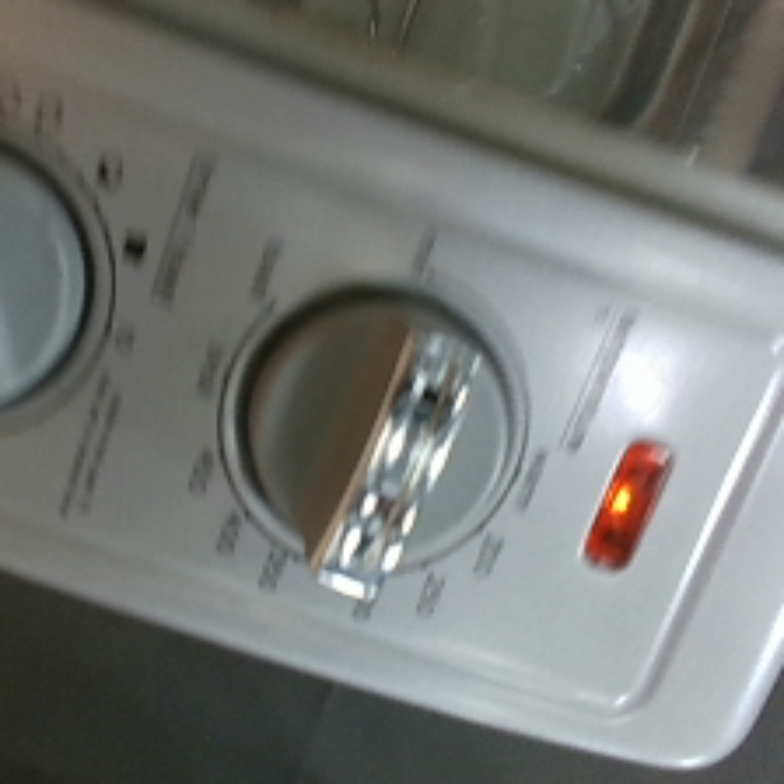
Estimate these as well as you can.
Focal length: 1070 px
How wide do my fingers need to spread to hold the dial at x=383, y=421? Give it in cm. 3.9 centimeters
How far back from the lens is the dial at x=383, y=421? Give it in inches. 5.0 inches
